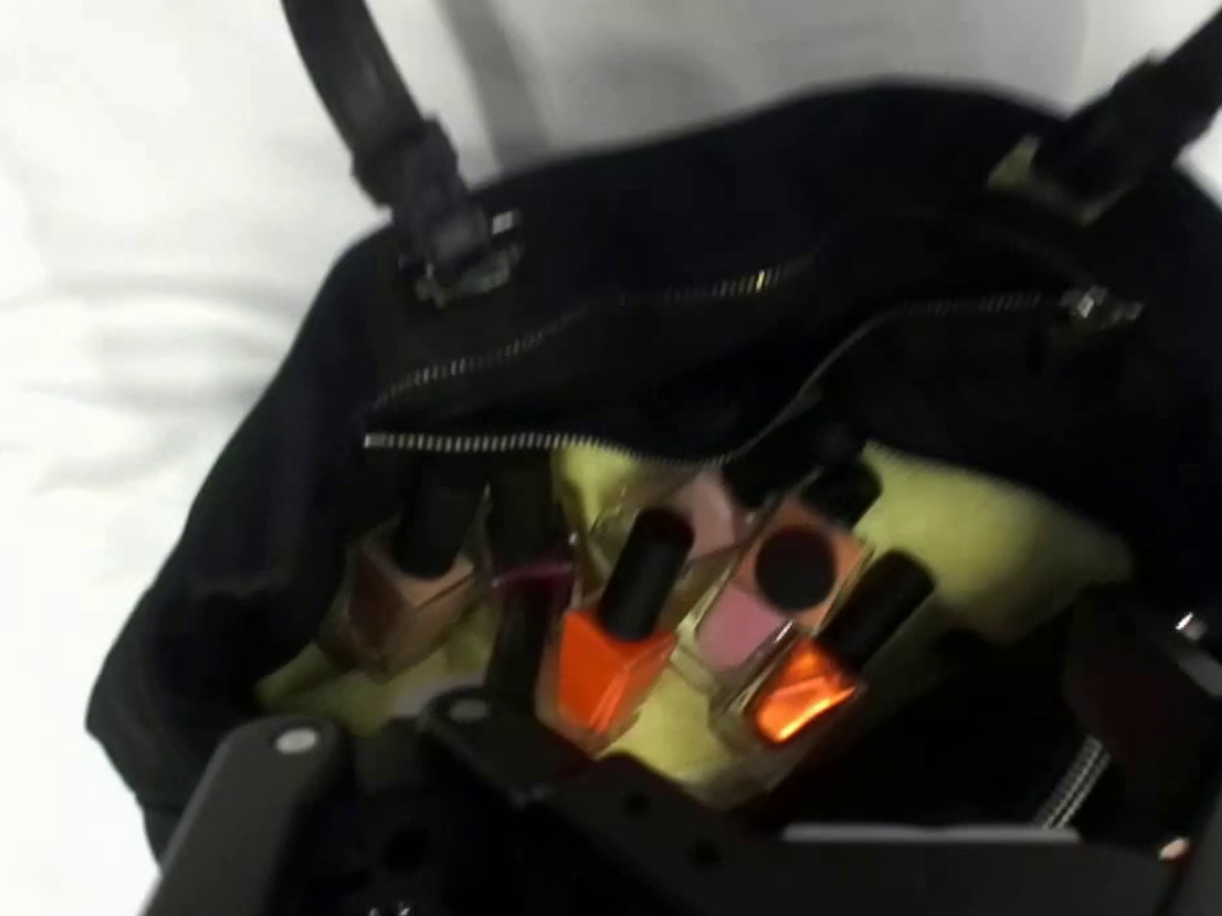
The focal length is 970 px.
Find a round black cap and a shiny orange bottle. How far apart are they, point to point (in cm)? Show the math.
Round black cap: at (662, 535), depth: about 26.4 cm
Shiny orange bottle: at (609, 654), depth: about 27.4 cm
Gap in the image plane: about 3.7 cm
Depth gap = 27.4 - 26.4 = 1.0 cm
Total distance = sqrt(gap in the image plane^2 + depth gap^2) = sqrt(3.7^2 + 1.0^2) = 3.8 cm
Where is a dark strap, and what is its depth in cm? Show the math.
Position in the image: (1136, 127)
Edges: (1141, 63), (1195, 140)
Apparent size = sqrt((1195 - 1141)^2 + (140 - 63)^2) = 94 px
Actual size: about 1.8 cm
Depth = focal length * actual size / apparent size = 970 * 1.8 / 94 = 18.6 cm
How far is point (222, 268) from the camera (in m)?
0.29
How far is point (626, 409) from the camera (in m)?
0.25
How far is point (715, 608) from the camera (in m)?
0.28
